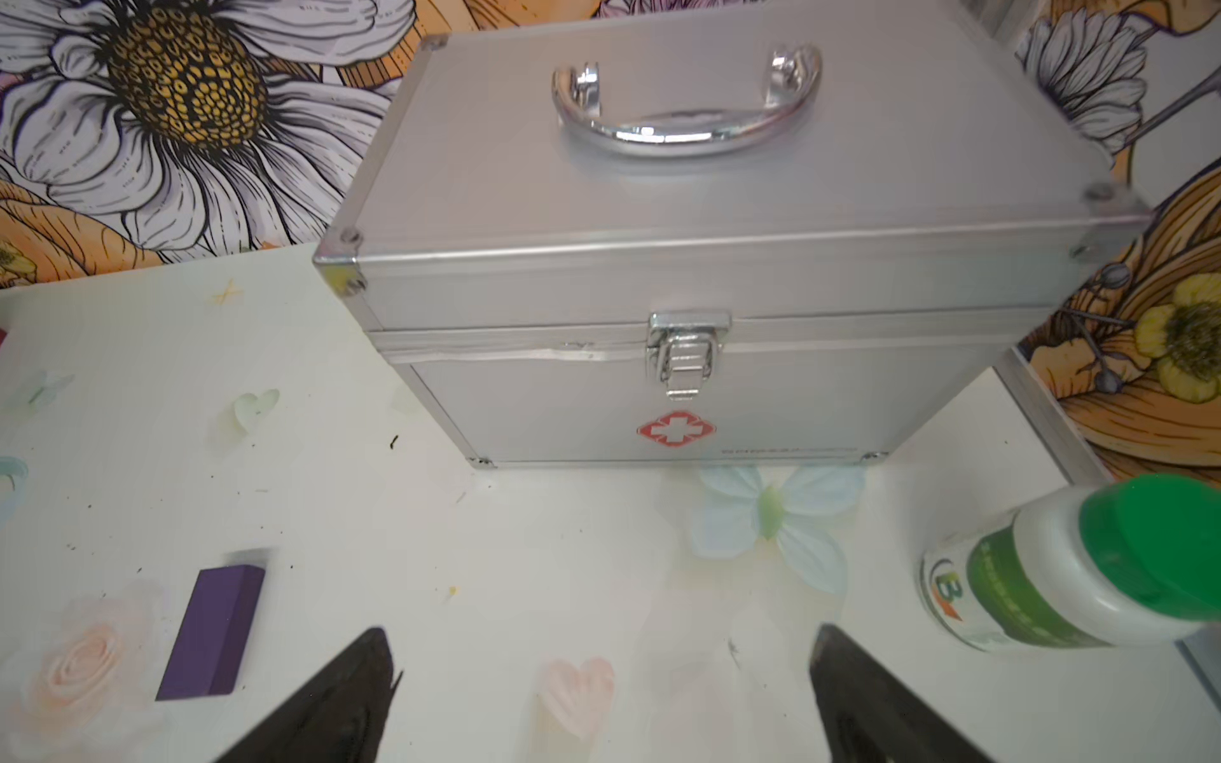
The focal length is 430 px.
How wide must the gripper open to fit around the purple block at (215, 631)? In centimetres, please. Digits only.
3.5
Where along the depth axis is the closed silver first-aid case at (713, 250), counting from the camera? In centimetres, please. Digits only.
14.2
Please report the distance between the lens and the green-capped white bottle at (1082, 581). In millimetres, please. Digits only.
142
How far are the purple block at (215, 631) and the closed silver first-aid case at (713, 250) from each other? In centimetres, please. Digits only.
31.2
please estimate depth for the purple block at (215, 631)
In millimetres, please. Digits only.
234
